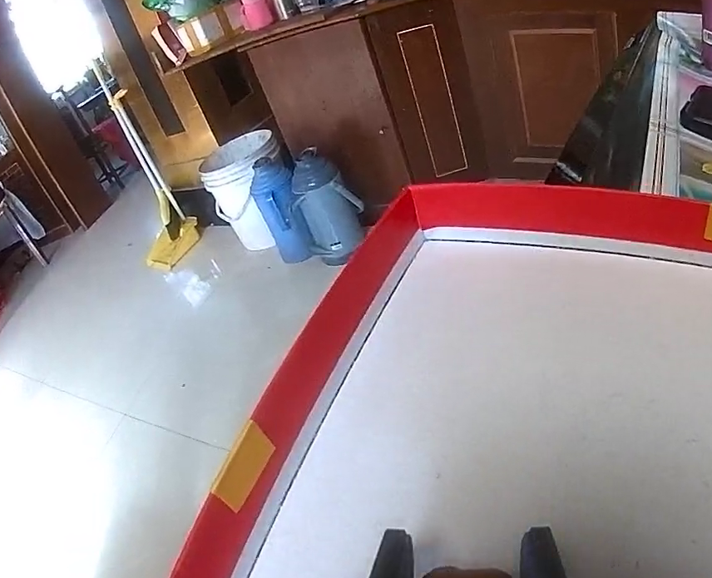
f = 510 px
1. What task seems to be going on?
The gripper is held over an empty area with nothing in its grasp, so the task isn't clear yet.
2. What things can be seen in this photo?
Red-edged white surface, bucket, two flasks, broom, dustpan, cabinets, gripper tips
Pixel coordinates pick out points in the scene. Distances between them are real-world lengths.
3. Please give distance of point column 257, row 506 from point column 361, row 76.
Just about 138 centimeters.
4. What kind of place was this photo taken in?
It was taken inside a room with a shiny tiled floor and brown wooden cabinets.
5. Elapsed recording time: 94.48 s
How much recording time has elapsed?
The elapsed recording time is 94.48 seconds.
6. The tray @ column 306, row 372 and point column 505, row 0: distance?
Somewhere around 131 centimeters.
